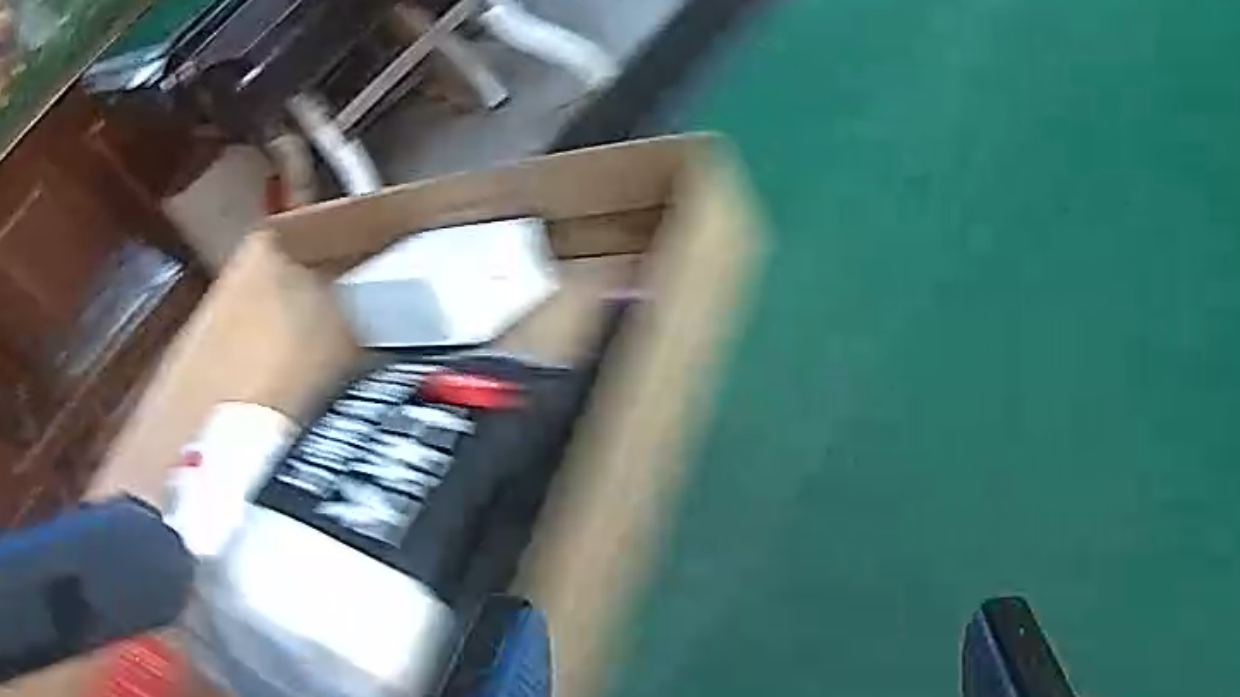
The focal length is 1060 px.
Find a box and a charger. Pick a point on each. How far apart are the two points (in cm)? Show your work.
Box: at (699, 282), depth ≈ 27.9 cm
Charger: at (450, 282), depth ≈ 30.1 cm
Offset in the image plane ≈ 7.4 cm
Depth offset = 30.1 − 27.9 = 2.2 cm
Distance = √(offset in the image plane² + depth offset²) = √(7.4² + 2.2²) = 7.7 cm
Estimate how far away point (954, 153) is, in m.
0.305
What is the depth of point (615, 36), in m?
2.437
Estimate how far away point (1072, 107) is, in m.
0.295
